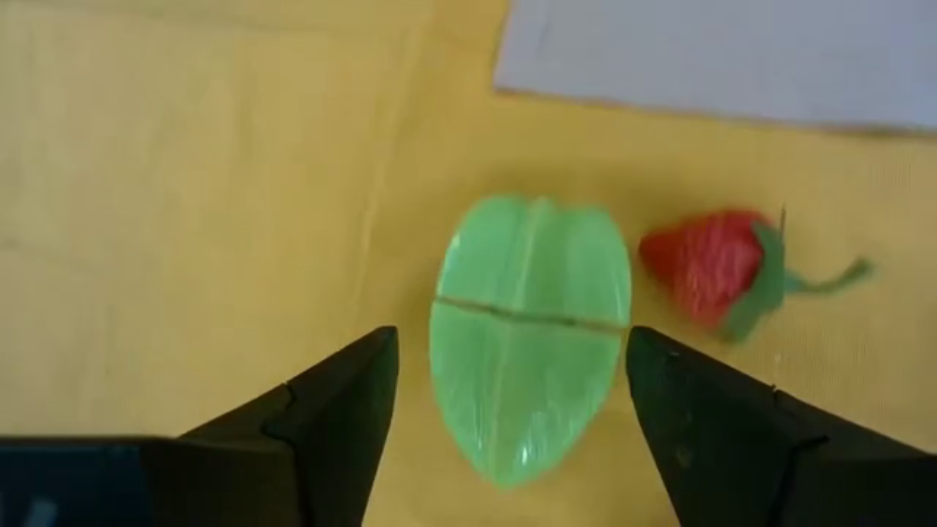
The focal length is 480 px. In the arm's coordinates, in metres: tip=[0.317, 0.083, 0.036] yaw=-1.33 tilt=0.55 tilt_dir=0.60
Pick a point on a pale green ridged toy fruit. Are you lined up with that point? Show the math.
Pale green ridged toy fruit: at (530, 349)
Spot straight below the gripper: (517, 350)
Offset right in the picture ≈ 0.003 m
Offset up in the picture ≈ 0.000 m
Picture right, in the arm's axes = (cos(yaw), sin(yaw)) = (cos(-1.33), sin(-1.33)) = (0.238, -0.971)
Picture up, in the arm's axes = (-sin(yaw), cos(yaw)) = (0.971, 0.238)
Move = offset right × picture right + offset up × picture up = 0.003 × (0.238, -0.971) + 0.000 × (0.971, 0.238) = (0.001, -0.003) m
New position = tip + move = (0.317, 0.083) + (0.001, -0.003) = (0.318, 0.080) m
Length of the move = √(0.001² + (-0.003)²) = 0.003 m
Lined up (within 0.02 m)? 0.003 < 0.02, so yes
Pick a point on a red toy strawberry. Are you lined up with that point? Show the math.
Red toy strawberry: at (713, 271)
Spot straight below the gripper: (517, 350)
Offset right in the picture ≈ 0.047 m
Offset up in the picture ≈ 0.019 m
Picture right, in the arm's axes = (cos(yaw), sin(yaw)) = (cos(-1.33), sin(-1.33)) = (0.238, -0.971)
Picture up, in the arm's axes = (-sin(yaw), cos(yaw)) = (0.971, 0.238)
Move = offset right × picture right + offset up × picture up = 0.047 × (0.238, -0.971) + 0.019 × (0.971, 0.238) = (0.030, -0.041) m
New position = tip + move = (0.317, 0.083) + (0.030, -0.041) = (0.347, 0.042) m
Length of the move = √(0.030² + (-0.041)²) = 0.051 m
Lined up (within 0.02 m)? 0.051 ≥ 0.02, so no
